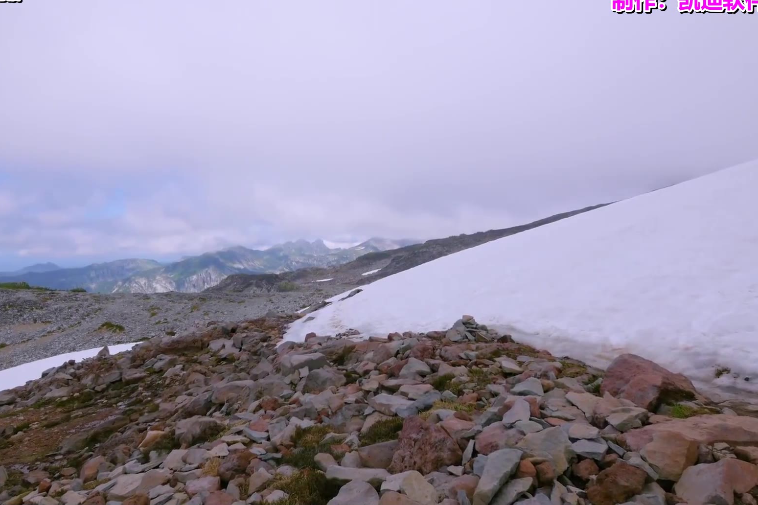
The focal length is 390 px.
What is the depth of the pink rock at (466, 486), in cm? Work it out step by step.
Edges: (449, 483), (475, 489)
Real span ≈ 28.8 cm
Span in pixels = √((475 − 449)² + (489 − 483)²) = 27 px
Depth = focal length × real span / span in pixels = 390 × 28.8 / 27 = 416.0 cm
